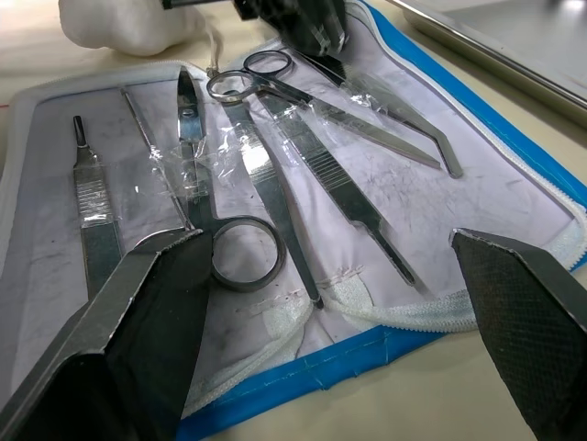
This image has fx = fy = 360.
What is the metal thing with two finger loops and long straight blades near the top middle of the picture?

It is a pair of scissors.

What depth does the camera see point (x=226, y=136) at in centimeters? Format: JSON

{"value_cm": 14.4}

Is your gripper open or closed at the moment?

It's open.

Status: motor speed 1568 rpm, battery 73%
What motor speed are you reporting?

The motor speed is 1568 rpm.

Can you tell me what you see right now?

I see an open zip case with a blue edge holding scissors, tweezers, scalpel handles and other metal instruments, with my dark gripper jaws in front and part of a metal tray at the top right.

Given the instruments at pixel (x=274, y=175) and point (x=215, y=303), return the one closer to the camera. Format: JSON

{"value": "point (x=215, y=303)"}

